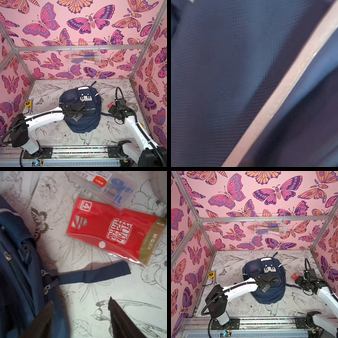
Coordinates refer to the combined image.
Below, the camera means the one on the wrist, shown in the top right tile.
The z-distance from the camera to the bag at (245, 62) is 109 mm.
The z-distance from the camera to the point at (317, 52) is 81 mm.
The z-distance from the camera to the point at (268, 4) is 98 mm.
The z-distance from the camera to the point at (221, 27) is 116 mm.
The z-distance from the camera to the point at (280, 64) is 97 mm.
The z-distance from the camera to the point at (247, 117) is 111 mm.
In the real scene, the point at (267, 10) and the point at (268, 4) are separated by 3 mm, point to point.
